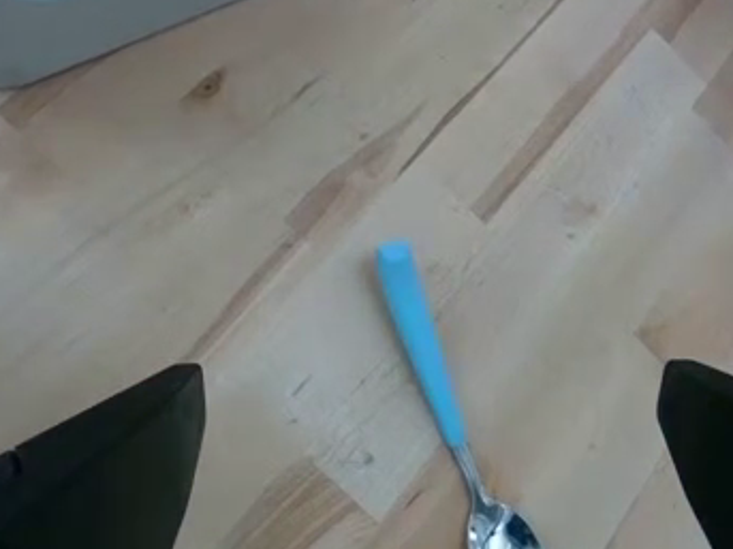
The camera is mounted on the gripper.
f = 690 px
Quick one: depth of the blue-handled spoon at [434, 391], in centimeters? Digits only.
28.5

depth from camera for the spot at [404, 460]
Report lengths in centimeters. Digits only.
28.3

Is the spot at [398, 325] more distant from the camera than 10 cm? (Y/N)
Y.

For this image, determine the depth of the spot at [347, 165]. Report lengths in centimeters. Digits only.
30.2

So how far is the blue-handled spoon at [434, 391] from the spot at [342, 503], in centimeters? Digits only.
5.7

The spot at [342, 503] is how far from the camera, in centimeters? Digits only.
27.3

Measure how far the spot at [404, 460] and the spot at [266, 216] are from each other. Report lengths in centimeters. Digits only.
11.5

